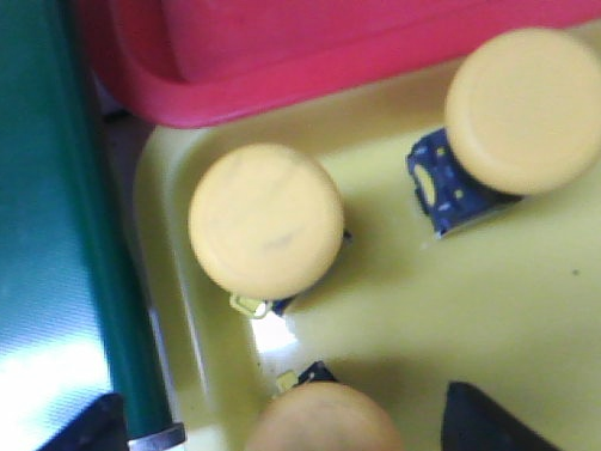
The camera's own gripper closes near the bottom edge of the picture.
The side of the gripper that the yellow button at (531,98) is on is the right.
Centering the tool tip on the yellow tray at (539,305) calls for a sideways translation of 9 centimetres right.
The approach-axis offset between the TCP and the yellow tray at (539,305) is 9 centimetres.
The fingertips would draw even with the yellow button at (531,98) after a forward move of 5 centimetres.
